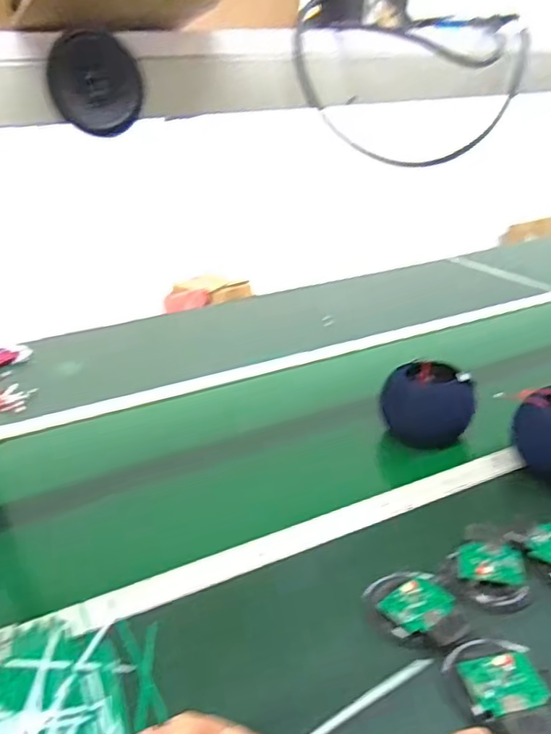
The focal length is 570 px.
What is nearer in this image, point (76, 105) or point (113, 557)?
point (76, 105)

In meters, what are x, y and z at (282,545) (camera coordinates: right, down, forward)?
(0.008, 0.204, 0.639)

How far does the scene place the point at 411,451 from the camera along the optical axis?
837 mm

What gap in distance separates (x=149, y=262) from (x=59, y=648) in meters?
2.43

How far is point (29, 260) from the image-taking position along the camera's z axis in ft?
8.07

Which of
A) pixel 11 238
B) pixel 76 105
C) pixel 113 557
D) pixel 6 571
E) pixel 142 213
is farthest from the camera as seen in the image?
pixel 142 213

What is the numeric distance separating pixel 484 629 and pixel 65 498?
74.1cm

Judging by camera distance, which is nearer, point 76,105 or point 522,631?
point 76,105

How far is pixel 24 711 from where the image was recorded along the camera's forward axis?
1.529ft

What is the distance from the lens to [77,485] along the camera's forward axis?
100.5 cm

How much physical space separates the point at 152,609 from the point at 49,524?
498 millimetres

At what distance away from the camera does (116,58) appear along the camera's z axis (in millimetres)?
400

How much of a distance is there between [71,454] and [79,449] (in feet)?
0.05

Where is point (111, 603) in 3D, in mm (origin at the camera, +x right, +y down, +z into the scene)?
(-170, 247, 582)

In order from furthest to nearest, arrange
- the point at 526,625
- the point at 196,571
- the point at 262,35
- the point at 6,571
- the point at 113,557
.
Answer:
the point at 113,557 → the point at 6,571 → the point at 196,571 → the point at 526,625 → the point at 262,35

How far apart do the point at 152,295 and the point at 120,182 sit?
0.53 meters

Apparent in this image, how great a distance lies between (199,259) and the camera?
2904 mm

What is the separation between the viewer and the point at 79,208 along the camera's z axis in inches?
99.54

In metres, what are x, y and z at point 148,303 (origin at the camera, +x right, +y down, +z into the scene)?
(-0.619, -0.304, 2.835)

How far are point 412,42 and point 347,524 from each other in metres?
0.49

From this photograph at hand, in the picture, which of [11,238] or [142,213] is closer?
[11,238]

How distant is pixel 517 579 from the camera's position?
22.03 inches

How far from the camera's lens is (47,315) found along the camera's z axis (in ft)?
8.37
